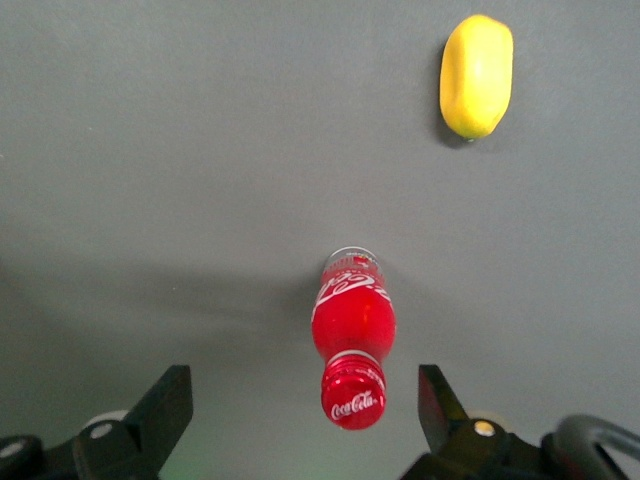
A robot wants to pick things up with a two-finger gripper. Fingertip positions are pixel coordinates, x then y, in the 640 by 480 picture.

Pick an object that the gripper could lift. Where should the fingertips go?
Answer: [[300, 353], [403, 348]]

